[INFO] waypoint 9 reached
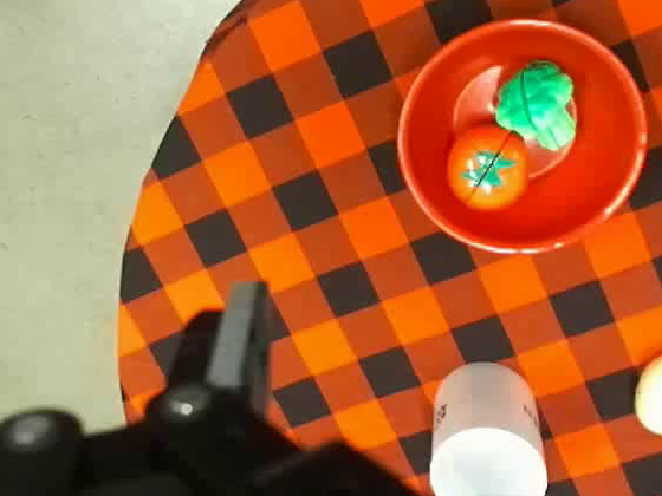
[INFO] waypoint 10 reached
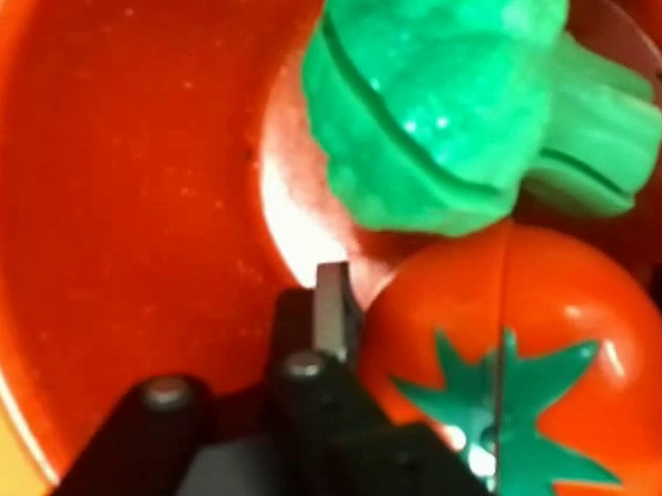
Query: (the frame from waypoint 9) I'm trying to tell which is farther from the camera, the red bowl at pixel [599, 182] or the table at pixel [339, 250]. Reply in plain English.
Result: Between the red bowl at pixel [599, 182] and the table at pixel [339, 250], the more distant from the lens is the table.
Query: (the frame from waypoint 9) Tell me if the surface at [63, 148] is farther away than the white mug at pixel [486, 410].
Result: Yep
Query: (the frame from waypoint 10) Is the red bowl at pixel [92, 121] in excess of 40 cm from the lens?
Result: Nope
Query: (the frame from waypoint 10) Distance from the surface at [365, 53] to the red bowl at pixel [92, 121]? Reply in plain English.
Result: Between the red bowl at pixel [92, 121] and the surface at [365, 53], the distance is 6.2 cm.
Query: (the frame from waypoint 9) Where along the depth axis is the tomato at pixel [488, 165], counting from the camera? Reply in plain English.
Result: The image puts the tomato at pixel [488, 165] at a depth of 62.8 cm.
